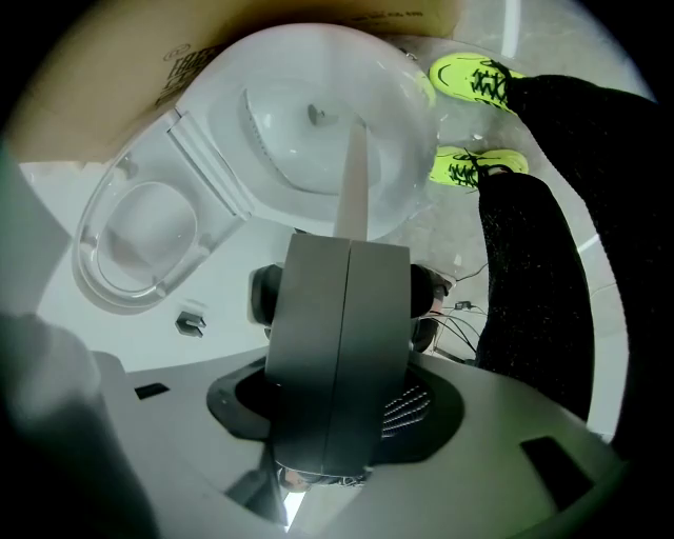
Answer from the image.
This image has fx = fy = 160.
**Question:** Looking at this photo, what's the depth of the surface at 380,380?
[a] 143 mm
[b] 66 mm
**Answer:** b

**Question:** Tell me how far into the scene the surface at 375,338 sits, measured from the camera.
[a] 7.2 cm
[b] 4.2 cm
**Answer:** a

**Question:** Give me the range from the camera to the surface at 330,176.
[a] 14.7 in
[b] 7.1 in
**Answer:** a

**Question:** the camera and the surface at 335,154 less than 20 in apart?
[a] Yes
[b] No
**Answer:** a

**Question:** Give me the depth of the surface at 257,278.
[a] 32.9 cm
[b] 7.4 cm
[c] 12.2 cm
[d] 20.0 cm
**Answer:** b

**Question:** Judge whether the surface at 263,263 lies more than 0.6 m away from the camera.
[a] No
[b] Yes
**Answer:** b

